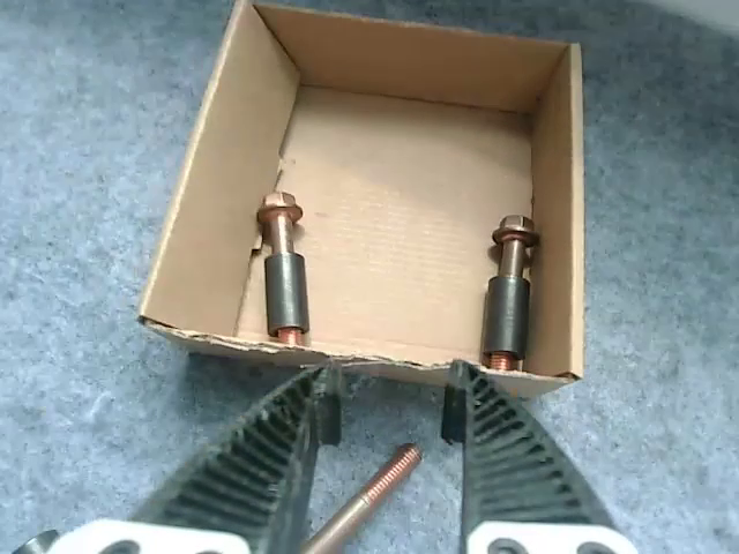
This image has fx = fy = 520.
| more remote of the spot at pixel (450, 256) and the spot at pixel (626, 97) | the spot at pixel (626, 97) |
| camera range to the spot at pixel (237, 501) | 3.3 inches |
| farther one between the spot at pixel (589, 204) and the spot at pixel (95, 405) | the spot at pixel (589, 204) |
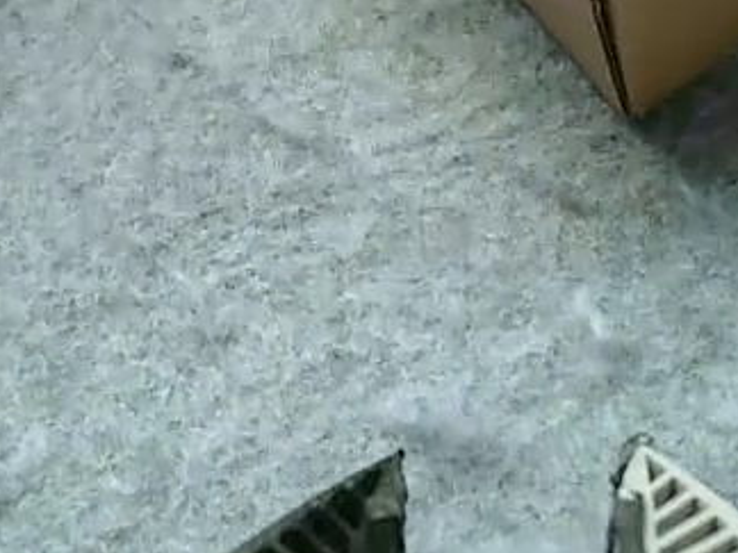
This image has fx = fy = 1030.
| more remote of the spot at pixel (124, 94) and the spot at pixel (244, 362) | the spot at pixel (124, 94) |
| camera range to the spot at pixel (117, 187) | 8.8 inches |
